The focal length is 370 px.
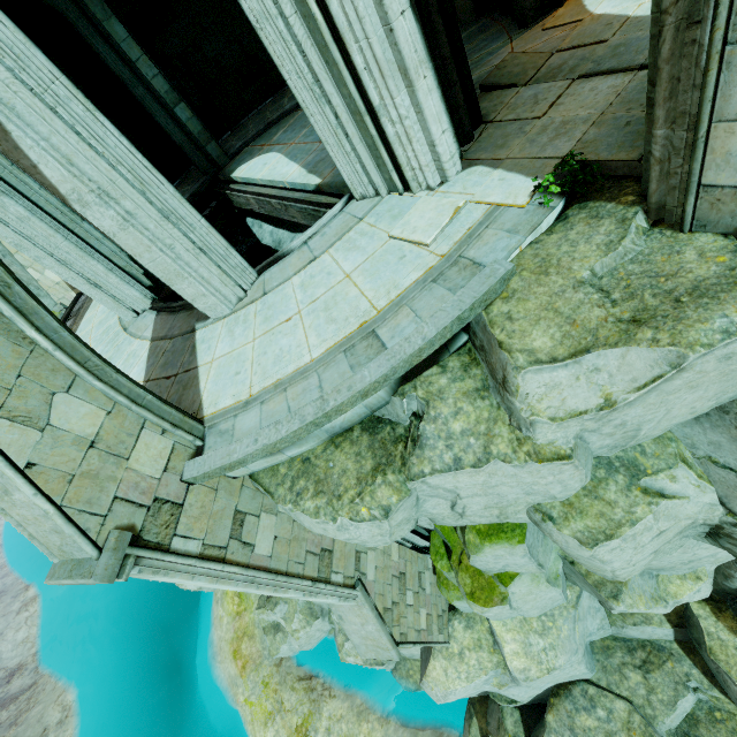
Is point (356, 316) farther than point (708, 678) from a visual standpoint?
No

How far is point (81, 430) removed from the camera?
12.0 feet

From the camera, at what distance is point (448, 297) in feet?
13.2

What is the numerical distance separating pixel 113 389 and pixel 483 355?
13.1ft

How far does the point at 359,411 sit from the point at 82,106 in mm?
4942

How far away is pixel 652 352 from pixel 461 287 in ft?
6.01

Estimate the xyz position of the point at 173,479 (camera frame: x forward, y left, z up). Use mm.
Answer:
(4379, 2319, -1321)

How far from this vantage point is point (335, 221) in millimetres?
6246

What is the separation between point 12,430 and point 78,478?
698 millimetres

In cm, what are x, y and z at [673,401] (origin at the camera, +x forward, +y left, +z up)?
(320, -264, -28)

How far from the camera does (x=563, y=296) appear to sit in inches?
135

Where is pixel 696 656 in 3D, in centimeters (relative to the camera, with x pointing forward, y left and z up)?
(882, -784, -690)

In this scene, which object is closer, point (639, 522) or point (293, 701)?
point (639, 522)

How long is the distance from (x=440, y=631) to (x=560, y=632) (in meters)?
3.00

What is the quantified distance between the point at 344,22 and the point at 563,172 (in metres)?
2.90

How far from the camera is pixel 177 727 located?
21781 mm

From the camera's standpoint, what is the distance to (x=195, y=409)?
5.28 metres

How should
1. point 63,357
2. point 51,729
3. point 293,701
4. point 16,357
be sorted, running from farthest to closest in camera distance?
point 51,729 > point 293,701 > point 63,357 > point 16,357

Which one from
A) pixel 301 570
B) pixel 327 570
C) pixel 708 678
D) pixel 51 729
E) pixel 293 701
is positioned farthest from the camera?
pixel 51 729

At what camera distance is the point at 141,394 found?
4254 millimetres

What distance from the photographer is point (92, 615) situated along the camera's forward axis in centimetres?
2655

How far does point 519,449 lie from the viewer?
3625mm

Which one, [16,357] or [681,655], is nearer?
[16,357]
